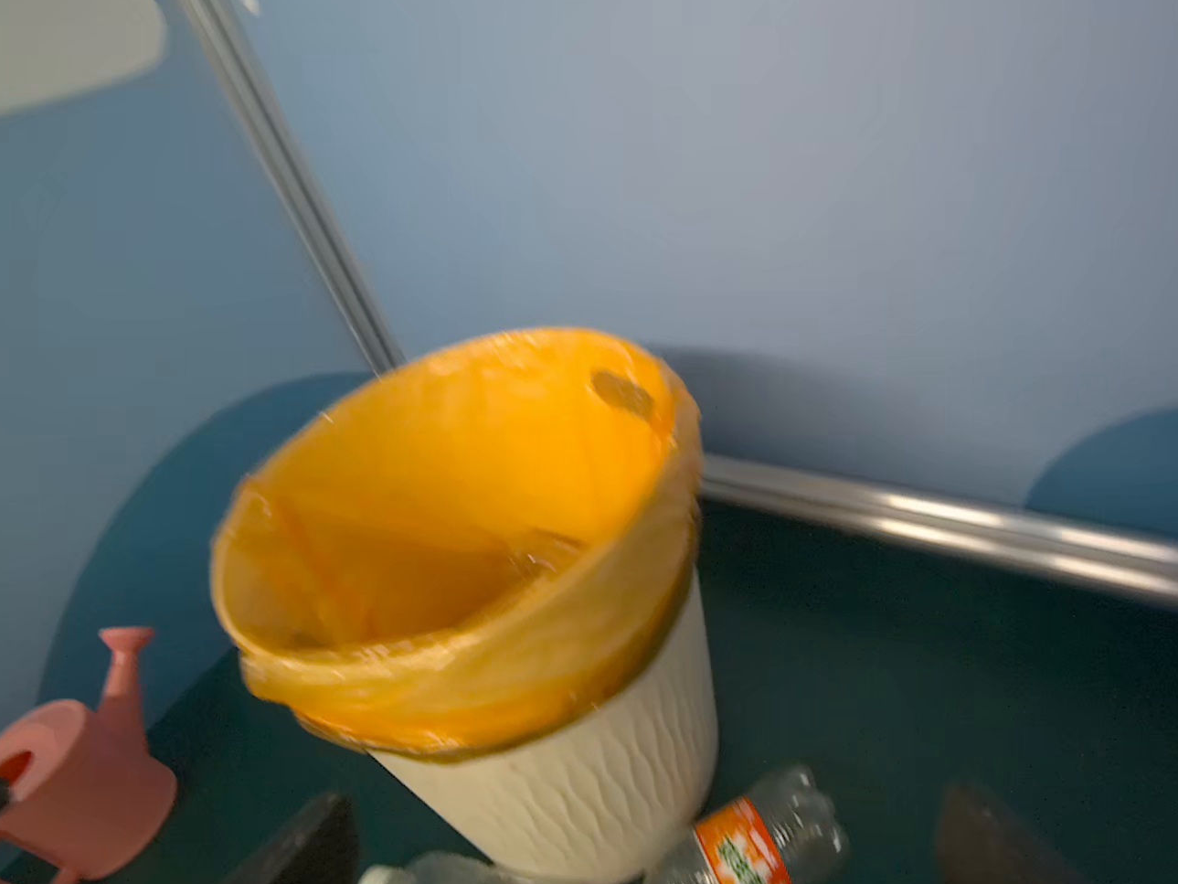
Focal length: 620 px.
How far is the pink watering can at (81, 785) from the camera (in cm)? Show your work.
Actual size ≈ 14.5 cm
Edges: (16, 721), (143, 846)
Apparent size = √((143 − 16)² + (846 − 721)²) = 178 px
Depth = focal length × actual size / apparent size = 620 × 14.5 / 178 = 50.5 cm
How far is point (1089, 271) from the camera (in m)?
0.392
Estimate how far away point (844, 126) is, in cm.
40.8
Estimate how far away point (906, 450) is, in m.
0.539
